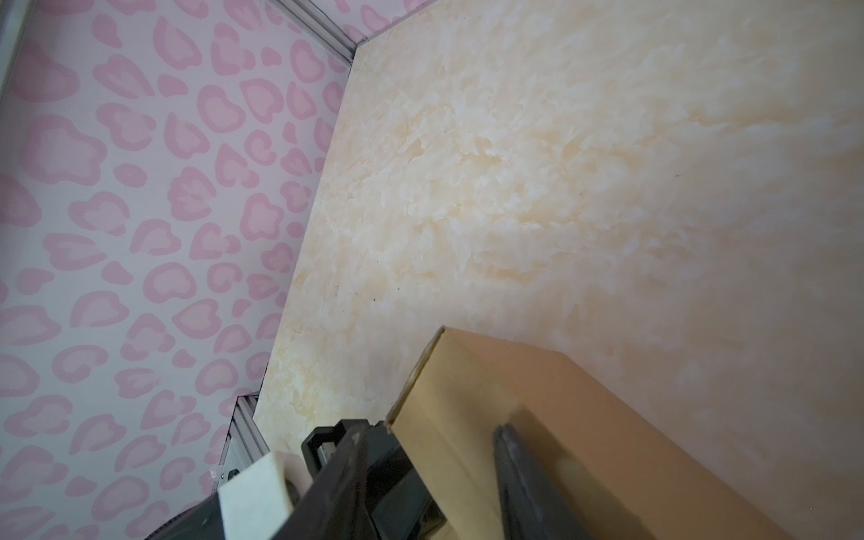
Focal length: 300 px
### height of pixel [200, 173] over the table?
165 mm

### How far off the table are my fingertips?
169 mm

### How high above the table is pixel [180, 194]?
184 mm

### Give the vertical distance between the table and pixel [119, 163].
262 mm

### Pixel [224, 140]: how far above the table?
147 mm

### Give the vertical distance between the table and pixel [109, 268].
240 mm

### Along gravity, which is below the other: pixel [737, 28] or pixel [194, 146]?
pixel [737, 28]

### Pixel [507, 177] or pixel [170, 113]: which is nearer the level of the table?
pixel [507, 177]

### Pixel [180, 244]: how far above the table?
164 mm

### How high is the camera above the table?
247 mm

